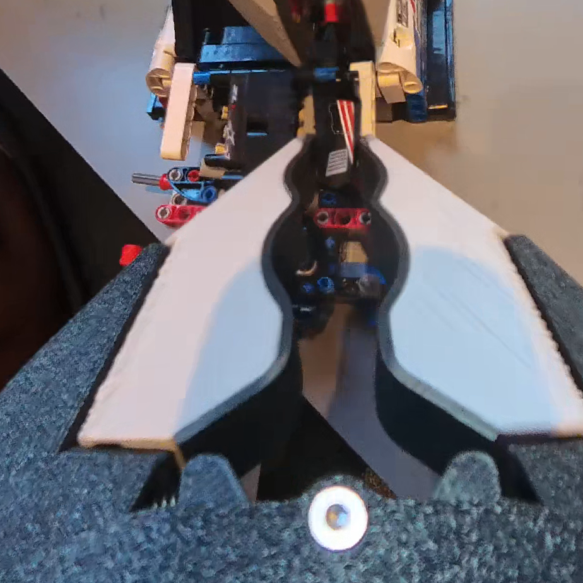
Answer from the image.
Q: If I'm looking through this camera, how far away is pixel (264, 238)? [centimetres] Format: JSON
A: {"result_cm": 9.7}
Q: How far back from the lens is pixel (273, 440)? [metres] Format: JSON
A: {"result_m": 0.080}
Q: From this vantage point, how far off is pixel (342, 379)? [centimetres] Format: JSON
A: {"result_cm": 20.5}
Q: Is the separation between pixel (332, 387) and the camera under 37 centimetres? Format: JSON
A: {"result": true}
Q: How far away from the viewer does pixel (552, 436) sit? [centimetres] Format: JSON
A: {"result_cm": 6.6}
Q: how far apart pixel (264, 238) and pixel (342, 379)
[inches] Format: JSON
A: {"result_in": 4.7}
